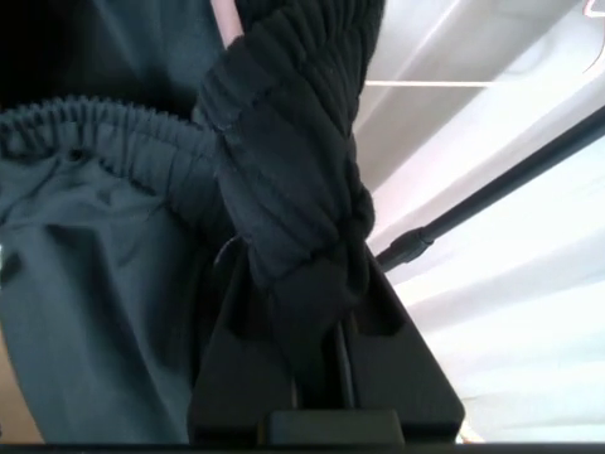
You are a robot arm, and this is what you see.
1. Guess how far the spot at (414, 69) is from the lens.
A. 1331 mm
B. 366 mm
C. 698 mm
C.
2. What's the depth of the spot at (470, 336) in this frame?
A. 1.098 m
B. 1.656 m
A.
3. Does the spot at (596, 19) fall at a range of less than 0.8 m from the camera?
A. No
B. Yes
B.
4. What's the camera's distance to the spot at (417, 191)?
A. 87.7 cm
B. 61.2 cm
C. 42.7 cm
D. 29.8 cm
A.
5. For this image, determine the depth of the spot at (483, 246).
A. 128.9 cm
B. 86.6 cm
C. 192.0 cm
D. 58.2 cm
B.
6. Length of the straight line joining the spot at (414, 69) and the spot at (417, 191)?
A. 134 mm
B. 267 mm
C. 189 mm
B.
